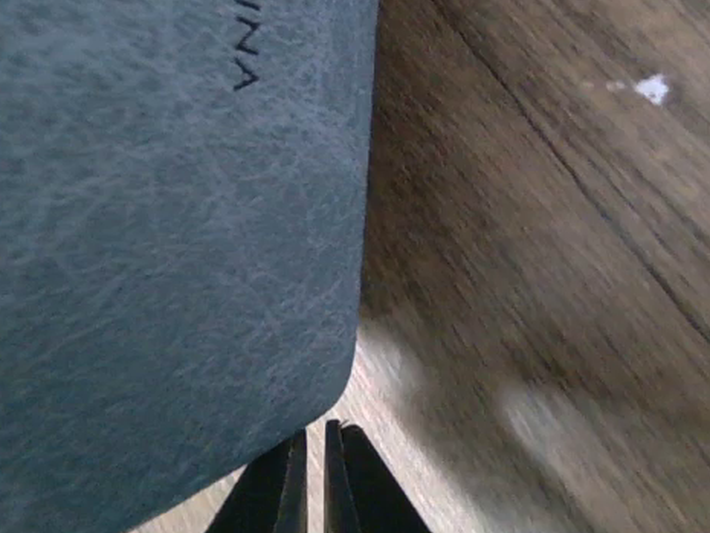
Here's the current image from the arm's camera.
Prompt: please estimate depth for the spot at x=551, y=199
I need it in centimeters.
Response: 9.6 cm

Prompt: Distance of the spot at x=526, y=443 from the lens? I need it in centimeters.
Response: 10.2 cm

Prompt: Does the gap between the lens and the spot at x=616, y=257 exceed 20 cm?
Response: no

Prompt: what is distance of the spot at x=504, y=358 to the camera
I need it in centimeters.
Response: 10.2 cm

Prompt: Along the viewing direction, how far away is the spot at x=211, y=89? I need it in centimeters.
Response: 6.1 cm

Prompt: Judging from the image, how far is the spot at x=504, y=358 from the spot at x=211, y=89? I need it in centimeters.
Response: 6.6 cm

